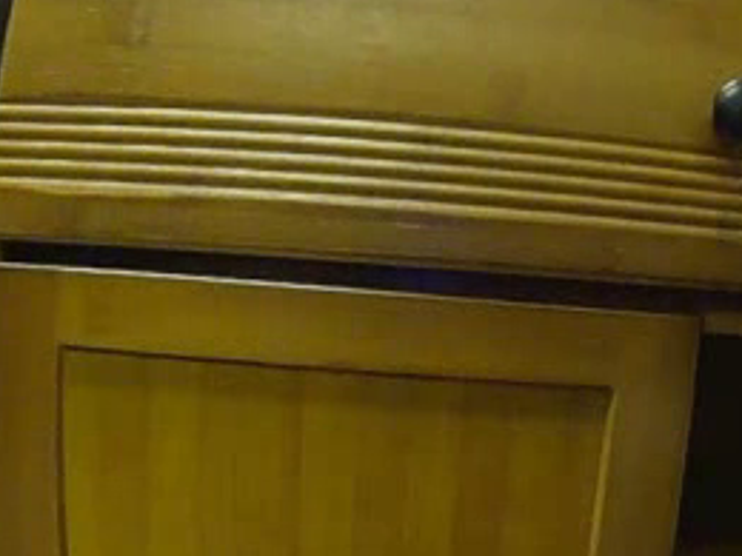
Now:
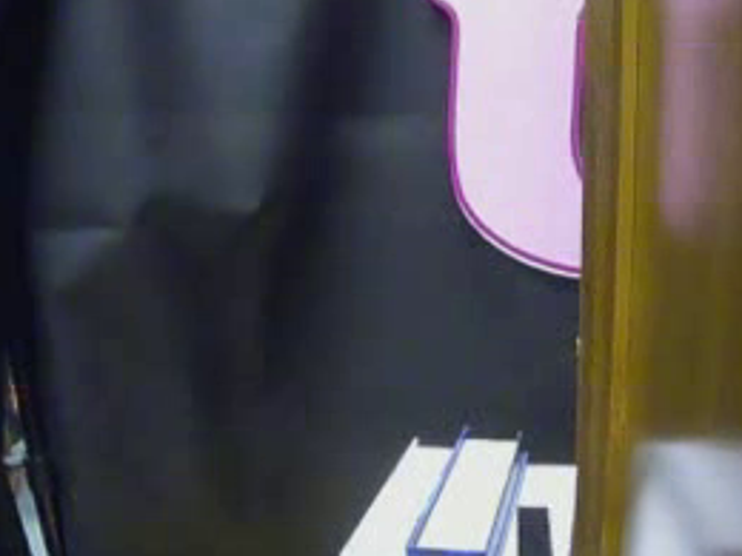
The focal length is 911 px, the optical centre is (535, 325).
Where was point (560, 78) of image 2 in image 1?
hidden
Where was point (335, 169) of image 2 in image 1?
out of view
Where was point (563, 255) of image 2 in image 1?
hidden
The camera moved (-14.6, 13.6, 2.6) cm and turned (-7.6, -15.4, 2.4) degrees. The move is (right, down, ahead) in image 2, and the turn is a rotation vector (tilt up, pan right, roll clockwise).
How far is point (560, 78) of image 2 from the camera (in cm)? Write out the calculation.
Same point in image 1: hidden, so can't triangulate
Depth ~ 65.5 cm
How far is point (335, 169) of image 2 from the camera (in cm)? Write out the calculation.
Same point in image 1: out of view, so can't triangulate
Depth ~ 67.3 cm
